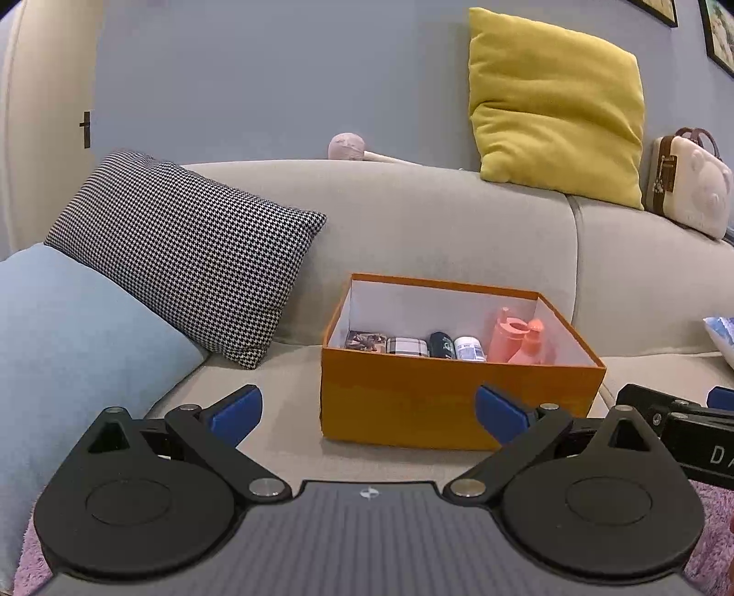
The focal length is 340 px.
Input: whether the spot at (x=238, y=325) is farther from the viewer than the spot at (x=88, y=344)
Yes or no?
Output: Yes
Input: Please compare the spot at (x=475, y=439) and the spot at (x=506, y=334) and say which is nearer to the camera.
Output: The spot at (x=475, y=439)
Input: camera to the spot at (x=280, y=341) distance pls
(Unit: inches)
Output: 21.5 inches
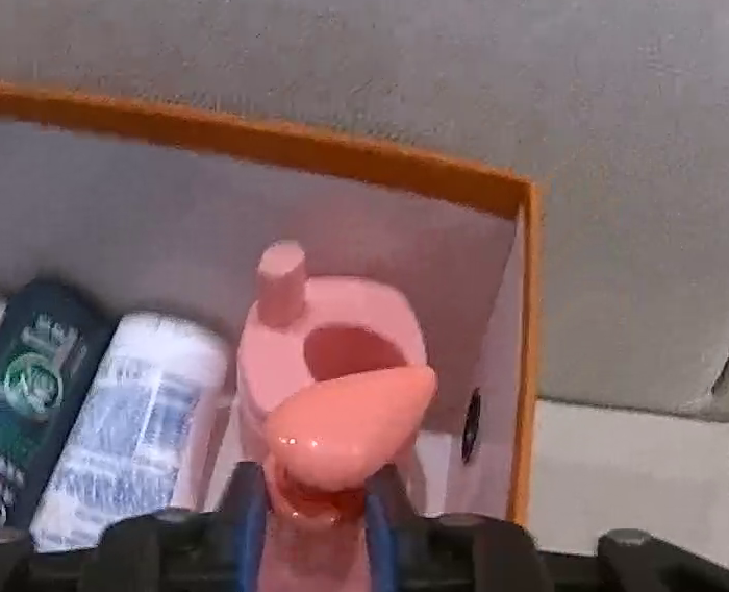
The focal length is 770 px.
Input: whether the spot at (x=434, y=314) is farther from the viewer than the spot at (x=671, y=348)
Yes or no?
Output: No
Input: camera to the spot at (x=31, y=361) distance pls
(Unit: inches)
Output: 9.5 inches
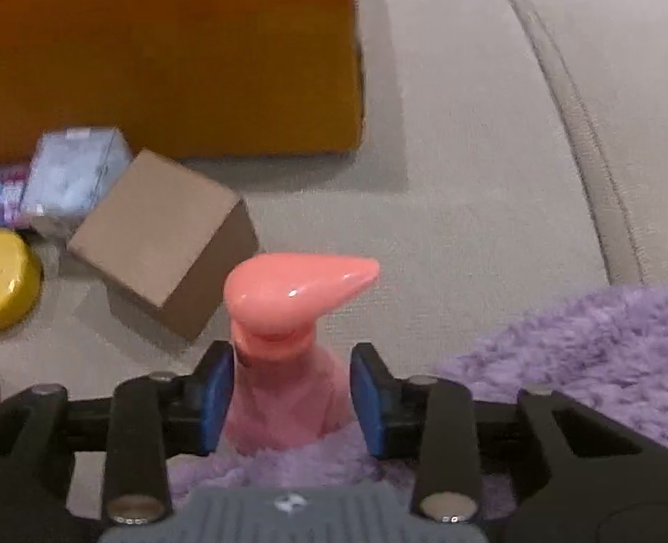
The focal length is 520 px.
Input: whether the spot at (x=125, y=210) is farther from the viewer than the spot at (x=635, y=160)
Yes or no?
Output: No
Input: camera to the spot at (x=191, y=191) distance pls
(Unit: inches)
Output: 8.3 inches
